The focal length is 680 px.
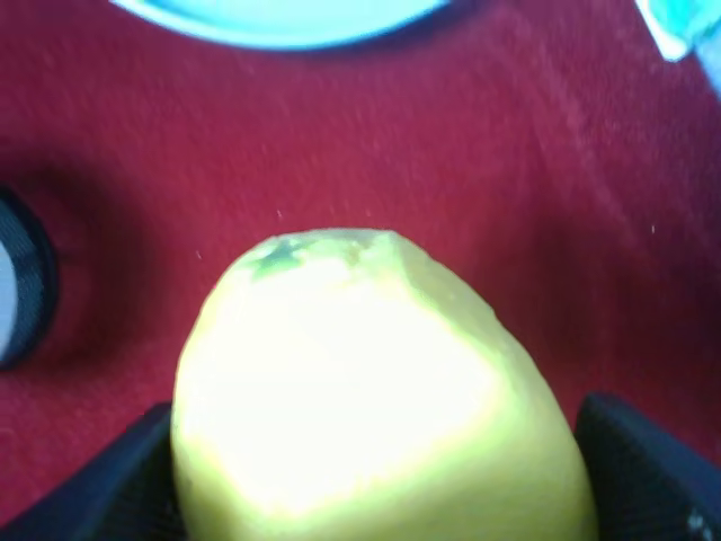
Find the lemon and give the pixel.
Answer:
[366, 395]

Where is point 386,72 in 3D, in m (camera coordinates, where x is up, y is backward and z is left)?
(0.075, -0.264, -0.010)

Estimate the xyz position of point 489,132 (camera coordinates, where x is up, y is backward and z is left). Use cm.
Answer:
(5.3, -26.9, -5.0)

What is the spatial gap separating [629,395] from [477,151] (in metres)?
0.120

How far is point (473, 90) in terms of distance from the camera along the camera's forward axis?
266mm

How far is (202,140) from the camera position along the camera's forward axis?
268mm

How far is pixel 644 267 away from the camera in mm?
278

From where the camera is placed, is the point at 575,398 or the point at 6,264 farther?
the point at 575,398

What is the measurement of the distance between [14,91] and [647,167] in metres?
0.246

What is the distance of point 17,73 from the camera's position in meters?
0.262

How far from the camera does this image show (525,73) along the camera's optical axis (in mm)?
265

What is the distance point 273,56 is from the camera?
263 millimetres

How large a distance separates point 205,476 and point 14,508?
248mm

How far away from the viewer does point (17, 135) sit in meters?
0.266

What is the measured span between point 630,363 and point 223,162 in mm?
184

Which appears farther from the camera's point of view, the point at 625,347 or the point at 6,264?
the point at 625,347

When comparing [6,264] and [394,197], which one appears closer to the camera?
[6,264]

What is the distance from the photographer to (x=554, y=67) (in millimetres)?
265
